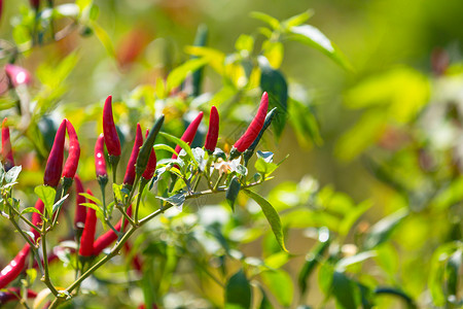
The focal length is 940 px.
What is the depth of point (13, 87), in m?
0.725
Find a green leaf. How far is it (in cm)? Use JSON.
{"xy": [275, 94], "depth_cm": 66.0}
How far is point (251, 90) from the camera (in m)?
0.761
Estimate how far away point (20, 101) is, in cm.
72.0
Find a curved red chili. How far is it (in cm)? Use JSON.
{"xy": [56, 158], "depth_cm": 56.5}
